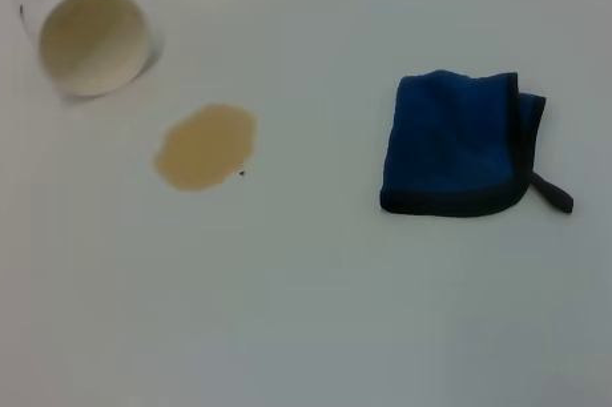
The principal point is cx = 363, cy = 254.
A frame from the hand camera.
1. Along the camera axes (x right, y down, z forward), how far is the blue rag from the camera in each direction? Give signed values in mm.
74, -89, 596
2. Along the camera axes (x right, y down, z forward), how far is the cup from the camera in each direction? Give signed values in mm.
-216, -177, 635
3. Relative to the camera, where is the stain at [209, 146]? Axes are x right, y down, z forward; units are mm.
-119, -83, 623
